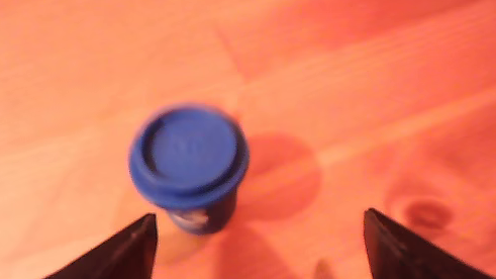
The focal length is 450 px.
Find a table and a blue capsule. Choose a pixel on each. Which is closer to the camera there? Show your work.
Table: at (35, 29), depth ~ 22.8 cm
Blue capsule: at (190, 165), depth ~ 13.1 cm
Depths: 13.1 < 22.8
Closer: blue capsule
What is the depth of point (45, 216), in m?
0.169
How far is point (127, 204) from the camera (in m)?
0.170
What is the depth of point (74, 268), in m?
0.095
